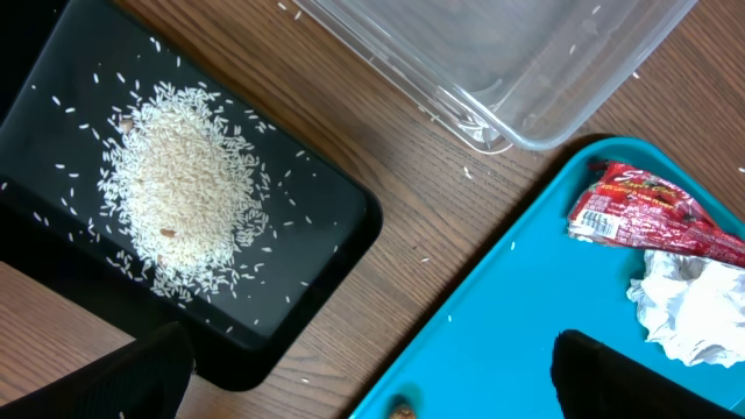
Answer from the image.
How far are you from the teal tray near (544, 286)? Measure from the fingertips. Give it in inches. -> 10.2 inches
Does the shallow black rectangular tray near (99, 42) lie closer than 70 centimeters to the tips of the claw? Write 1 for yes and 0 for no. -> 1
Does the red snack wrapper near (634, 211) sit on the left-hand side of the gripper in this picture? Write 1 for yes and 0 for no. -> 0
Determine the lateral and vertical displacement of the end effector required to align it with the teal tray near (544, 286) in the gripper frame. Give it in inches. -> 5.5 inches to the right, 4.7 inches down
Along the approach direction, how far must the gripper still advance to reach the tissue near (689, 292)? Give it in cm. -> 15.2 centimeters
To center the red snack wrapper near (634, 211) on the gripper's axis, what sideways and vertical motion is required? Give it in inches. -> 7.5 inches to the right, 1.9 inches down
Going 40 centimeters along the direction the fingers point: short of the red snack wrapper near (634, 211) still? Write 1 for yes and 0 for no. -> 0
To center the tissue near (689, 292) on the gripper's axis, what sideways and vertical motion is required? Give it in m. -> 0.234 meters to the right, 0.104 meters down
